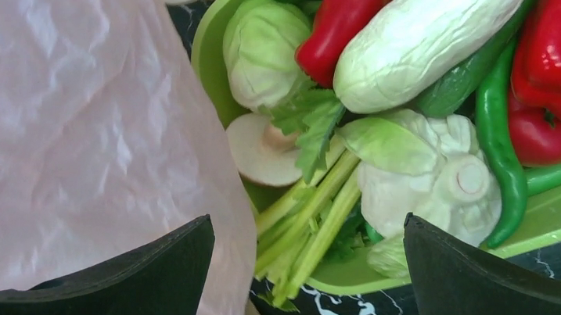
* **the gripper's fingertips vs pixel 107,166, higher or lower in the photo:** lower
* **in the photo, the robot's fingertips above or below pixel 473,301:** above
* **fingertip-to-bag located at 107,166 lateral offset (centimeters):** left by 9.0
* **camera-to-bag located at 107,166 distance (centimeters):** 15.2
